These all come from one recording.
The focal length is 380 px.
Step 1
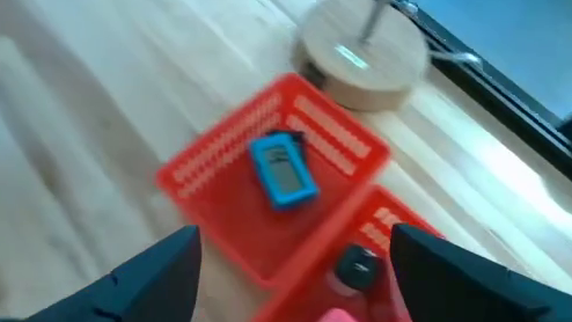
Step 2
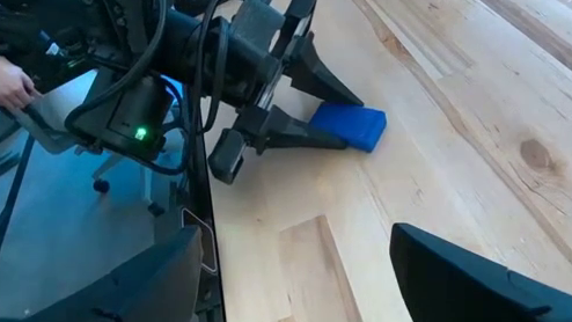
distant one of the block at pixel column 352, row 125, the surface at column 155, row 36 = block at pixel column 352, row 125
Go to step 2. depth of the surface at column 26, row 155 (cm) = 214.5
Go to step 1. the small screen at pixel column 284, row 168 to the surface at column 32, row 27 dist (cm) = 29.8
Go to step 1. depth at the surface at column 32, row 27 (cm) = 36.7
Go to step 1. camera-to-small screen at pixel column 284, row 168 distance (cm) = 29.7
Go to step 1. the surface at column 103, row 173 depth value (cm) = 30.4
